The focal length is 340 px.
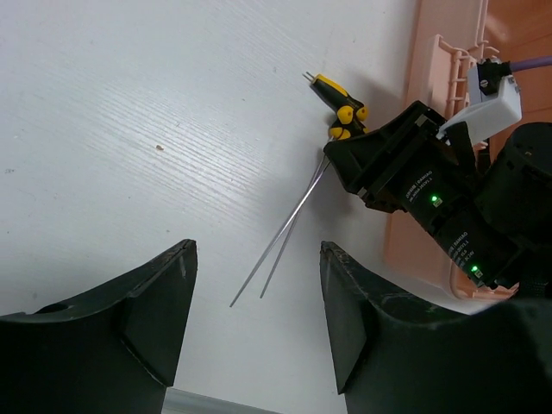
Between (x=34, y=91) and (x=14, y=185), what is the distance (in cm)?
8.0

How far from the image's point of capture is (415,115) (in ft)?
0.916

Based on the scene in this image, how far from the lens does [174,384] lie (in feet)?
1.074

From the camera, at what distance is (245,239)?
0.356 metres

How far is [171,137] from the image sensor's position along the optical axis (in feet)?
1.065

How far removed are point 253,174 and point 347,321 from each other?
0.276 metres

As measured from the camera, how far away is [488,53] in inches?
13.93

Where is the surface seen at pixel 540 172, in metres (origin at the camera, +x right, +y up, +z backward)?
(0.151, 0.021, -0.187)

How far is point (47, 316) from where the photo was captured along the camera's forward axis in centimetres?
6.7

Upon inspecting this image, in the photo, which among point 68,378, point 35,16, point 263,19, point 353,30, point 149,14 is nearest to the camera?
point 68,378

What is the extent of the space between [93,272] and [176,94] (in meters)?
0.182

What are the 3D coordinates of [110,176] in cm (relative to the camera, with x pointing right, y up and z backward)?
(-14.3, 3.0, -30.3)

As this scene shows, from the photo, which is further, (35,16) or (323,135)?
(323,135)

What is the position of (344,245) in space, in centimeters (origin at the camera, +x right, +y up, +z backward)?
(9.0, -4.2, -40.7)

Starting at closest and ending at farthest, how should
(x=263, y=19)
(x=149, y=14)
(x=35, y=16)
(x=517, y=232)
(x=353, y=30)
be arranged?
(x=517, y=232), (x=35, y=16), (x=149, y=14), (x=263, y=19), (x=353, y=30)

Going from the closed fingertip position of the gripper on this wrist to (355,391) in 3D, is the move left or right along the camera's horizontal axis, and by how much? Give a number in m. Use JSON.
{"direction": "right", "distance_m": 0.028}

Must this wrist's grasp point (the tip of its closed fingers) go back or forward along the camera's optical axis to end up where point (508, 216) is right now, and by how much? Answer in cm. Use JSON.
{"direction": "forward", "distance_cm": 6.3}

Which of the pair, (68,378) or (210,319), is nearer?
(68,378)

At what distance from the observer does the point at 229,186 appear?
349 millimetres

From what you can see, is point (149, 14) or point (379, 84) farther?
point (379, 84)

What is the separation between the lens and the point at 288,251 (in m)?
0.377

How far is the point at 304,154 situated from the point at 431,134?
0.472 ft

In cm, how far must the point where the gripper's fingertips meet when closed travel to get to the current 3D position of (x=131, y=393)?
7.8

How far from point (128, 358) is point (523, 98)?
602mm

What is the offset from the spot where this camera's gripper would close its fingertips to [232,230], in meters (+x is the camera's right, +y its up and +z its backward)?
(-0.033, -0.004, -0.201)

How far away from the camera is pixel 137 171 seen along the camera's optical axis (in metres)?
0.313

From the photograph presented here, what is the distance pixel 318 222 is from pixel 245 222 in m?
0.090
